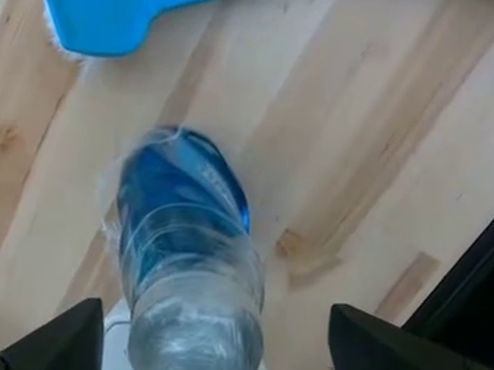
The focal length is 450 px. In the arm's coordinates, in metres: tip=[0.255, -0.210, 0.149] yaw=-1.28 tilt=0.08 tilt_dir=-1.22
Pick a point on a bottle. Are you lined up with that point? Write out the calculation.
Bottle: pixel (187, 289)
Spot straight below the gripper: (223, 320)
Offset right in the picture ≈ -0.009 m
Offset up in the picture ≈ 0.011 m
Picture right, in the arm's axes = (cos(yaw), sin(yaw)) = (cos(-1.28), sin(-1.28)) = (0.287, -0.958)
Picture up, in the arm's axes = (-sin(yaw), cos(yaw)) = (0.958, 0.287)
Move = offset right × picture right + offset up × picture up = -0.009 × (0.287, -0.958) + 0.011 × (0.958, 0.287) = (0.008, 0.012) m
Target = tip + move = (0.255, -0.210) + (0.008, 0.012) = (0.263, -0.198) m
Length of the move = √(0.008² + 0.012²) = 0.014 m
Lined up (within 0.02 m)? 0.014 < 0.02, so yes
